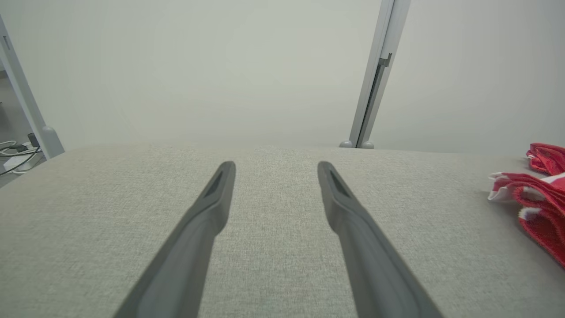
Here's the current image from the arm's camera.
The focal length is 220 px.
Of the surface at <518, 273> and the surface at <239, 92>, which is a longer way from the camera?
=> surface at <239, 92>
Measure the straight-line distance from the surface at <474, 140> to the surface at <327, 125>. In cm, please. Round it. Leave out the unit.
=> 50
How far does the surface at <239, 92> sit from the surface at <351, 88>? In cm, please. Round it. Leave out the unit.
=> 32
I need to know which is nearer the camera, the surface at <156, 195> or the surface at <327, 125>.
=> surface at <156, 195>
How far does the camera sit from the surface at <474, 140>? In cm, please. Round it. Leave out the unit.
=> 70
